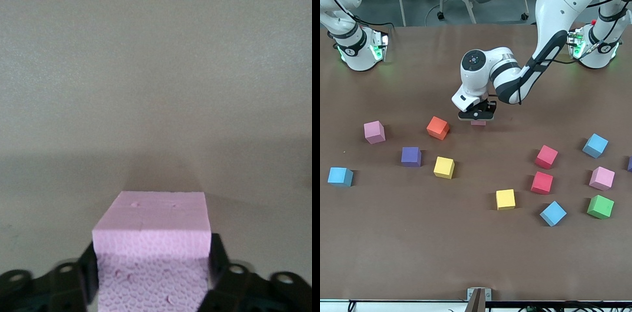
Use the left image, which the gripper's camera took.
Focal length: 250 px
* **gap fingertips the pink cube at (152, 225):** 1.8 in.
